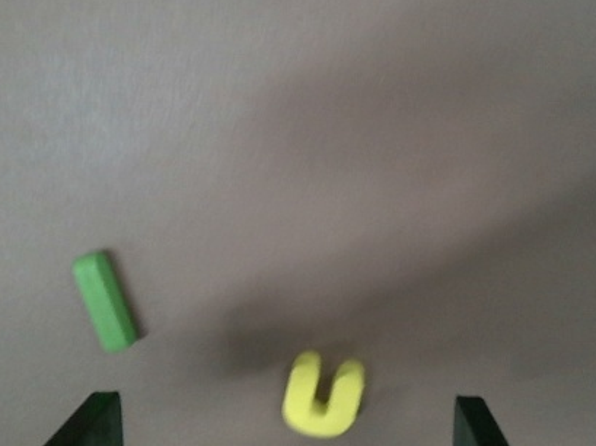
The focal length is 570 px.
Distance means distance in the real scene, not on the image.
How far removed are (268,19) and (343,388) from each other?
0.114 metres

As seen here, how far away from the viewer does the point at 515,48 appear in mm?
155

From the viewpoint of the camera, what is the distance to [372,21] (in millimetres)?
158

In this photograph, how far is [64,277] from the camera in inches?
7.36

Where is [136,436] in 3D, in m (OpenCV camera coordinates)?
(-0.055, 0.073, 0.198)

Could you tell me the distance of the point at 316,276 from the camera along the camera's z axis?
0.583 feet

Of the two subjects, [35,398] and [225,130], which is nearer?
[225,130]

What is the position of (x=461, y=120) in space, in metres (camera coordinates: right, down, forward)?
(0.048, -0.030, 0.162)

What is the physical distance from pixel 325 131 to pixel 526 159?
0.197ft

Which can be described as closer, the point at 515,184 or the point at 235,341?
the point at 515,184

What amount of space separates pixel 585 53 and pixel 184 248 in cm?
13.2

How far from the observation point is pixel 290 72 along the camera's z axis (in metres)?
0.164

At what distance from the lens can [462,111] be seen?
0.528 feet

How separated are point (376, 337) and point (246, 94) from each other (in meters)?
0.086

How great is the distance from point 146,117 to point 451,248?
0.330 ft

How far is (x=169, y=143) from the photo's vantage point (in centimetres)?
17.2

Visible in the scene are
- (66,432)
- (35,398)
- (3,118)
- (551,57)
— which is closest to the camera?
(66,432)

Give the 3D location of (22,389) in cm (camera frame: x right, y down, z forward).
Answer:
(-9.4, 5.7, 19.8)

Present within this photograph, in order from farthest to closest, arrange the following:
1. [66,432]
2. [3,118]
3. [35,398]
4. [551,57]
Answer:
[35,398] > [3,118] > [551,57] > [66,432]

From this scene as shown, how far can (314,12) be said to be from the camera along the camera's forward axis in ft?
0.521

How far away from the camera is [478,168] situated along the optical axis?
16.4 centimetres

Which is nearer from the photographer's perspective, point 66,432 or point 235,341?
point 66,432
